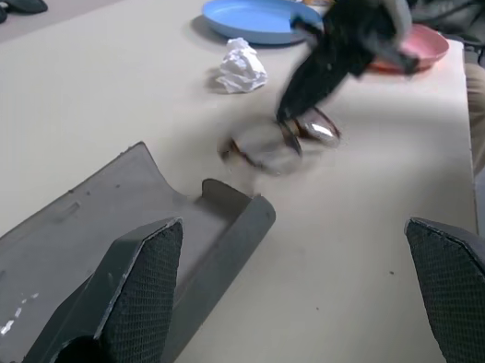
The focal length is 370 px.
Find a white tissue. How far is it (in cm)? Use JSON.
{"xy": [243, 72], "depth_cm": 40.7}
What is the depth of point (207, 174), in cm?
29.8
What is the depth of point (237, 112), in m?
0.381
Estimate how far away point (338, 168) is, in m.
0.321
